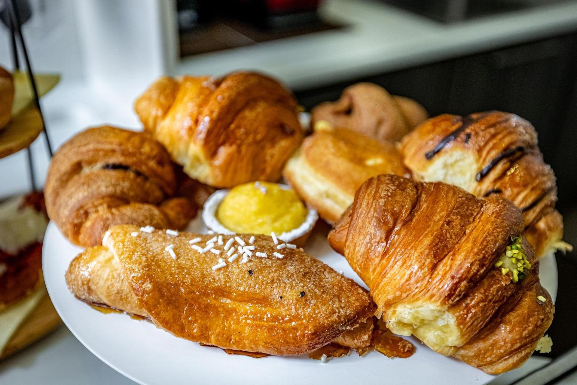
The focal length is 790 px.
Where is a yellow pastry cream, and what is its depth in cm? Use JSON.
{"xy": [261, 208], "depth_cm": 39.6}
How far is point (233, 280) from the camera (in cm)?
34.0
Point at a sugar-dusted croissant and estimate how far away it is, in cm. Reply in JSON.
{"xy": [220, 290], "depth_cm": 33.8}
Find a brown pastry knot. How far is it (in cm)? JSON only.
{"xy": [446, 268], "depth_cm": 31.9}
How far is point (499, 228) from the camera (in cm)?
32.6
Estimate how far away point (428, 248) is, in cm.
32.5
